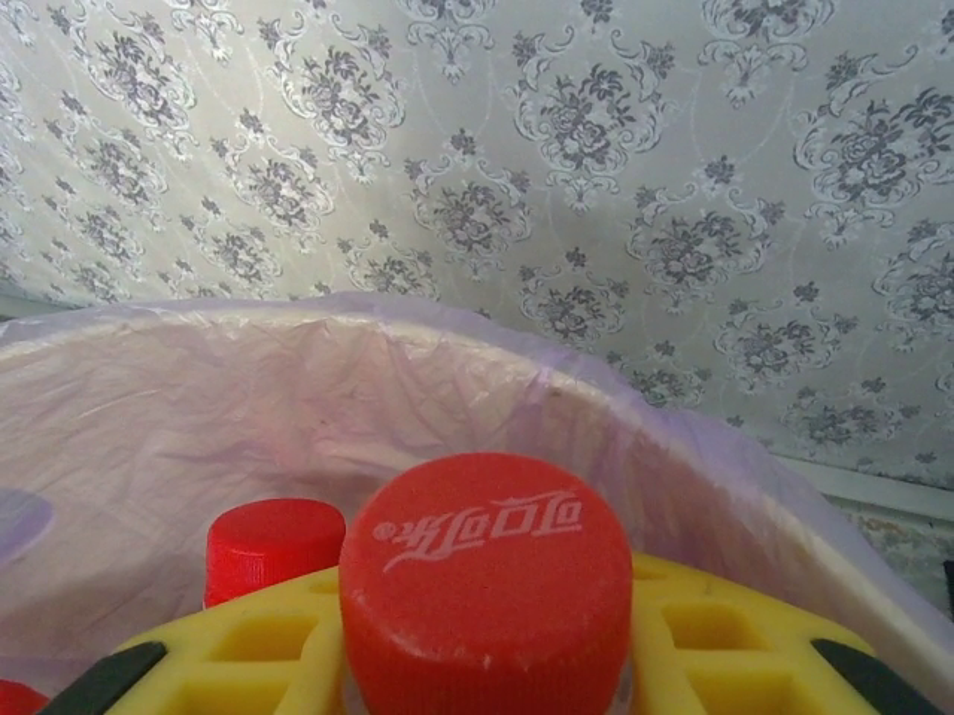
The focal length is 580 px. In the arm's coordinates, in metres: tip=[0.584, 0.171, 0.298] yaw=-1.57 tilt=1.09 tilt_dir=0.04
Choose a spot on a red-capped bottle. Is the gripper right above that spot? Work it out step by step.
Red-capped bottle: pixel (485, 574)
Where the gripper would land: (485, 578)
Error right in the picture ≈ 0.002 m
Error up in the picture ≈ -0.010 m
Picture right, in the arm's axes = (cos(yaw), sin(yaw)) = (cos(-1.57), sin(-1.57)) = (0.001, -1.000)
Picture up, in the arm's axes = (-sin(yaw), cos(yaw)) = (1.000, 0.001)
Move = error right × picture right + error up × picture up = 0.002 × (0.001, -1.000) + (-0.010) × (1.000, 0.001) = (-0.010, -0.002) m
Goal = tip + move = (0.584, 0.171) + (-0.010, -0.002) = (0.574, 0.169) m
Length of the move = √((-0.010)² + (-0.002)²) = 0.010 m
Lined up (within 0.02 m)? 0.010 < 0.02, so yes
